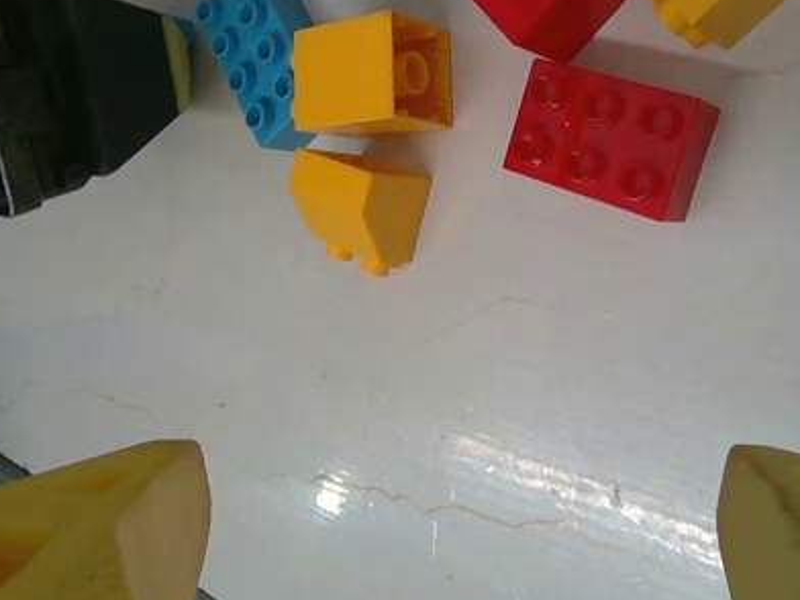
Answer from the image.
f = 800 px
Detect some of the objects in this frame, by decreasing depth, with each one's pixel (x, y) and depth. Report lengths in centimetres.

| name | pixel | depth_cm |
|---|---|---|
| yellow toy block | [372, 211] | 23.7 |
| yellow toy block | [382, 72] | 23.1 |
| red toy block | [641, 150] | 20.1 |

